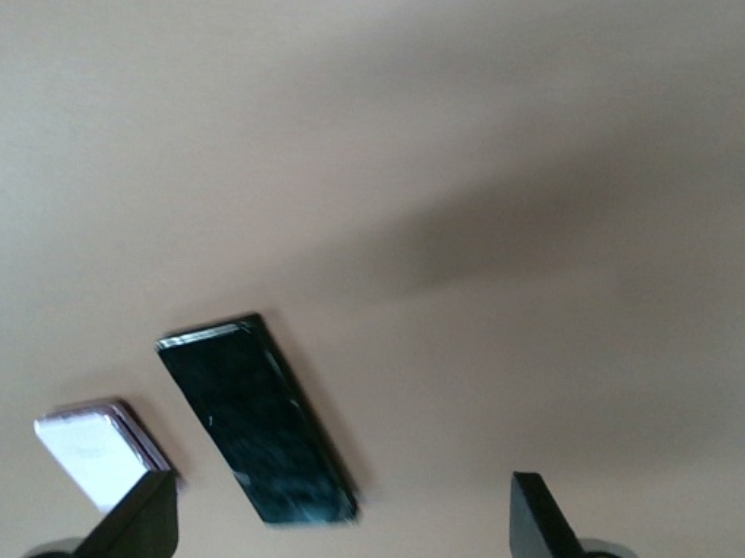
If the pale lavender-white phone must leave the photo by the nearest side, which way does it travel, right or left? Left.
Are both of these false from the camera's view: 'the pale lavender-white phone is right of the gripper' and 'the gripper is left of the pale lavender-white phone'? Yes.
